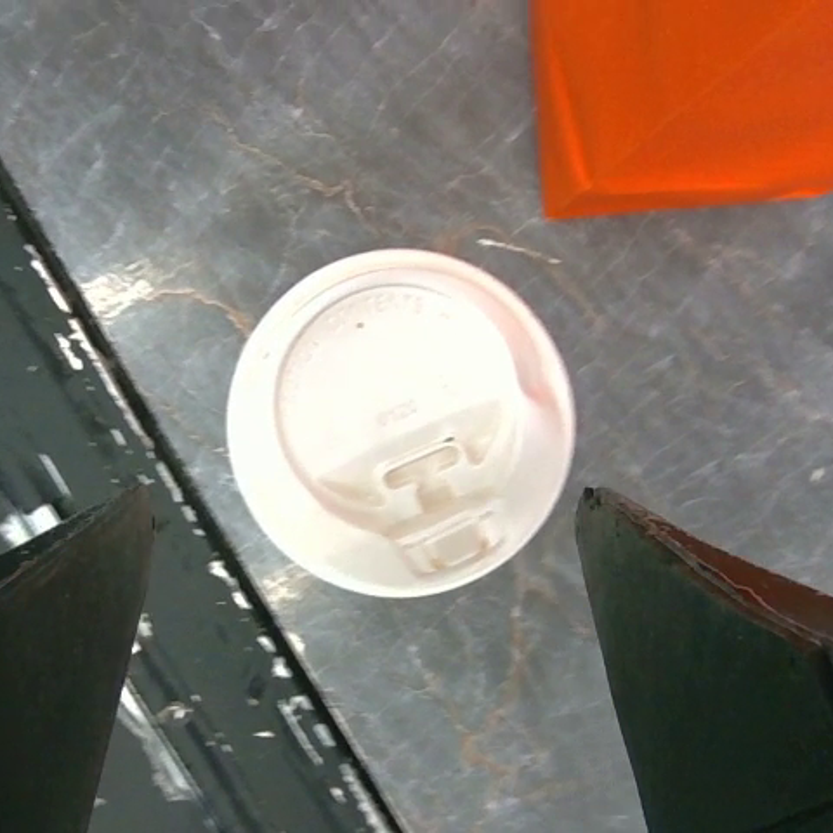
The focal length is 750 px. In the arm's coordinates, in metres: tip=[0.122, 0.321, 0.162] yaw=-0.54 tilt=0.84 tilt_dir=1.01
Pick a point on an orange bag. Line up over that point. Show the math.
Orange bag: at (719, 99)
Going straight down, the gripper lands at: (360, 479)
Offset right in the picture ≈ 0.078 m
Offset up in the picture ≈ 0.085 m
Picture right, in the arm's axes = (cos(yaw), sin(yaw)) = (cos(-0.54), sin(-0.54)) = (0.858, -0.514)
Picture up, in the arm's axes = (-sin(yaw), cos(yaw)) = (0.514, 0.858)
Move = offset right × picture right + offset up × picture up = 0.078 × (0.858, -0.514) + 0.085 × (0.514, 0.858) = (0.111, 0.033) m
New position = tip + move = (0.122, 0.321) + (0.111, 0.033) = (0.233, 0.354) m
Distance to move = √(0.111² + 0.033²) = 0.116 m
Lined up before the move (within 0.02 m)? 0.116 ≥ 0.02, so no
